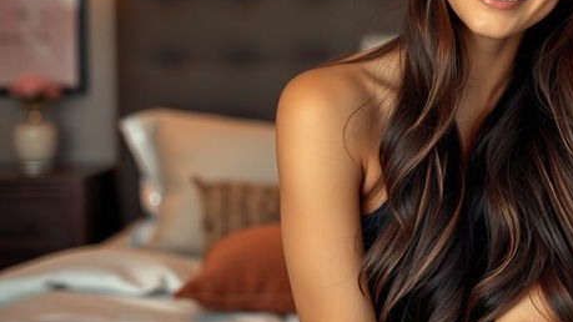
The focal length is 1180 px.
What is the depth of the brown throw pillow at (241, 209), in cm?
314.5
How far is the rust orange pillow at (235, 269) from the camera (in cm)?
265.6
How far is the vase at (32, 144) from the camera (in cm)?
382.4
